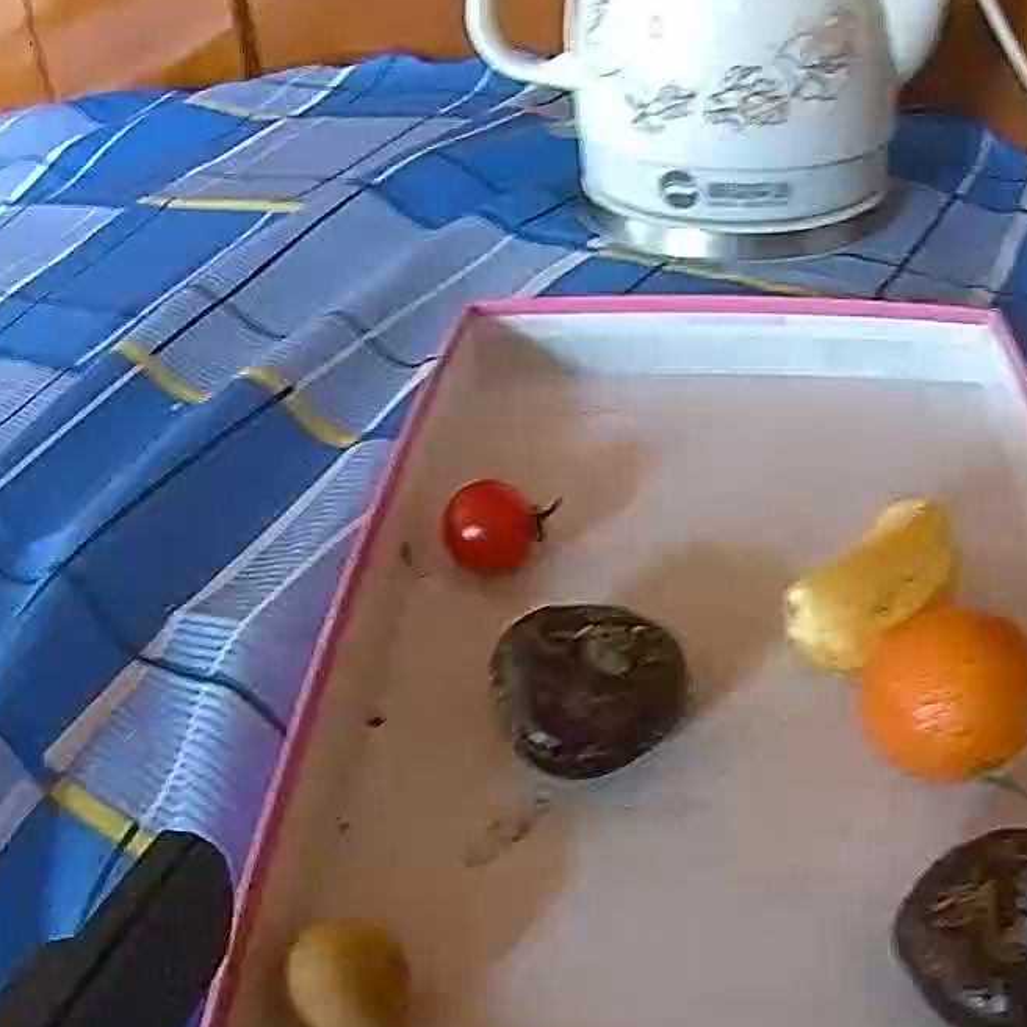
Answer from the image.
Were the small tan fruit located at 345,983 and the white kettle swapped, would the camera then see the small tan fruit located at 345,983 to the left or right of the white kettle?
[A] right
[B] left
A
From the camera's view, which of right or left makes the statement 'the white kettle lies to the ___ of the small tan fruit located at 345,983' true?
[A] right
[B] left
A
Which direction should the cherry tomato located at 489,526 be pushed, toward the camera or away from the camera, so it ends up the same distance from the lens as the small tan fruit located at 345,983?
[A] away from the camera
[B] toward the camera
B
